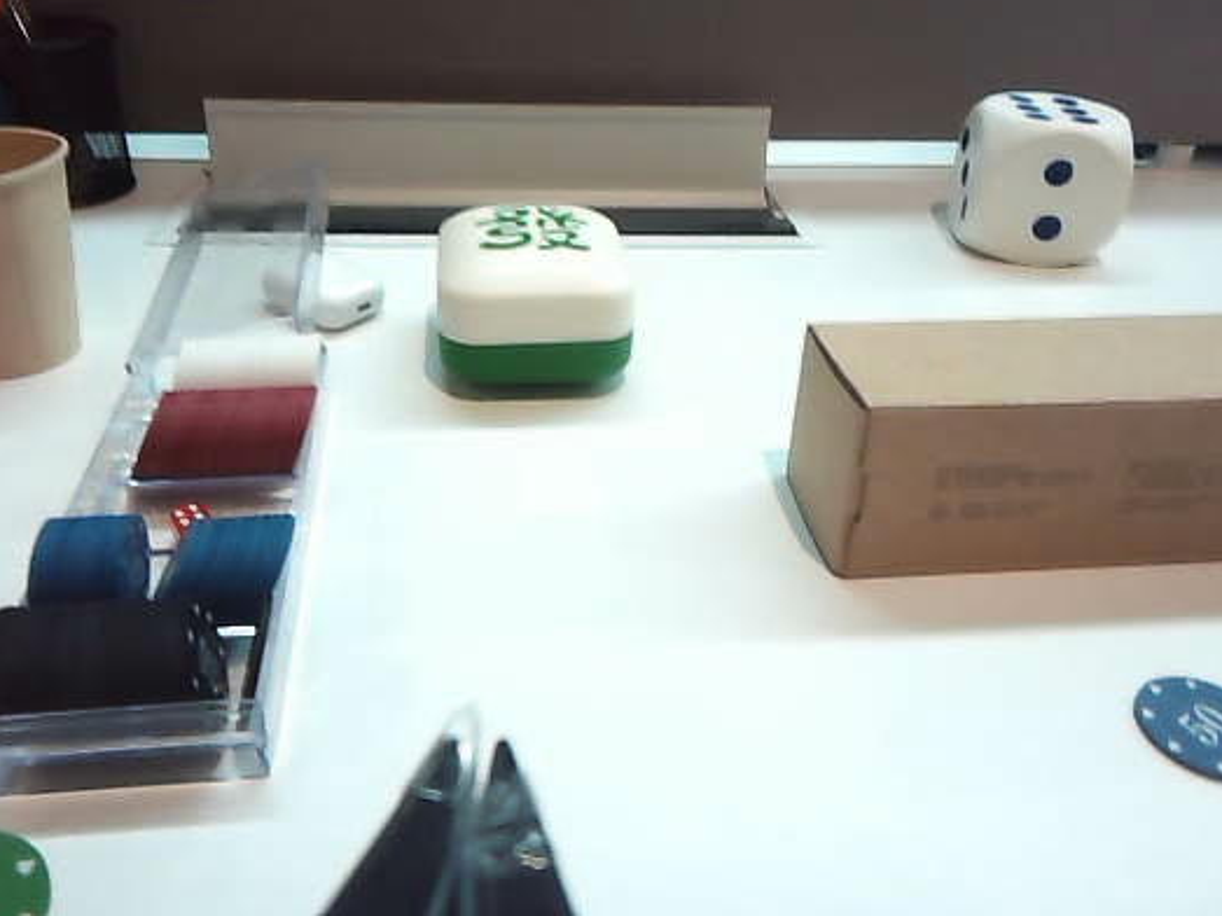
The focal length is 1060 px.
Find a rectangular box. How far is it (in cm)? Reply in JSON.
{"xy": [1066, 440], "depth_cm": 35.0}
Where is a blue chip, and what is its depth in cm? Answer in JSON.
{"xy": [1206, 730], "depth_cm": 30.9}
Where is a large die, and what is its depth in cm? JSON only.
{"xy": [1043, 174], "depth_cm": 59.0}
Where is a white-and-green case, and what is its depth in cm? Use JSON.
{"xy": [533, 295], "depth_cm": 44.2}
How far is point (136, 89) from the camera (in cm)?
70.2
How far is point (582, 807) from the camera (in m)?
0.28
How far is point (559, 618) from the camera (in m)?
0.34
